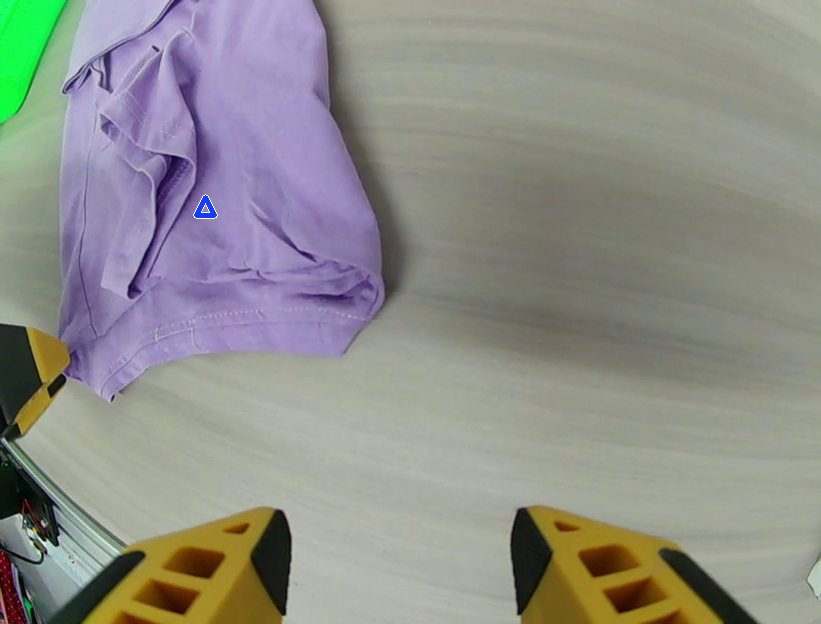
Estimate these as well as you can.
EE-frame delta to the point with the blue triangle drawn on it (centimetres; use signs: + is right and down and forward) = -11.1, -4.2, 15.4
